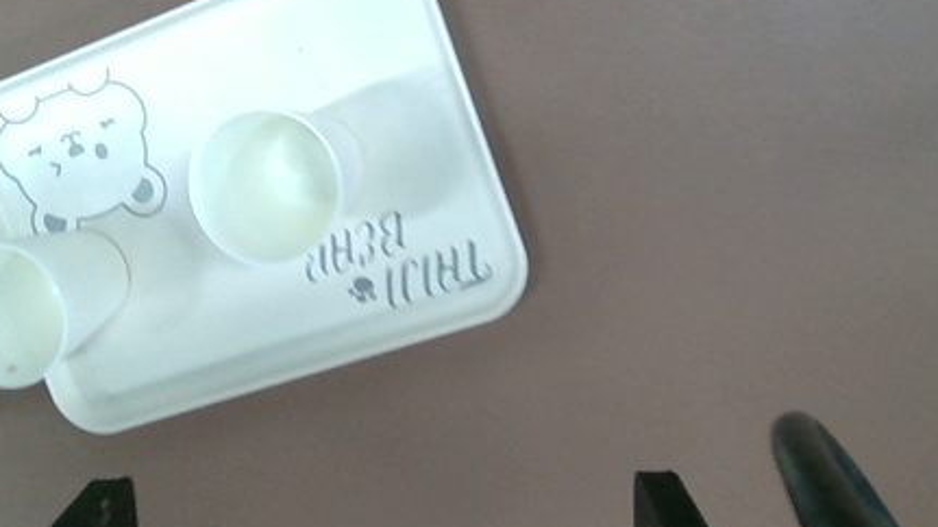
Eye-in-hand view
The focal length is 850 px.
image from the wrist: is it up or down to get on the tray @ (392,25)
Up
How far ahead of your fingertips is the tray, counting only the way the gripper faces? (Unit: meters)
0.310 m
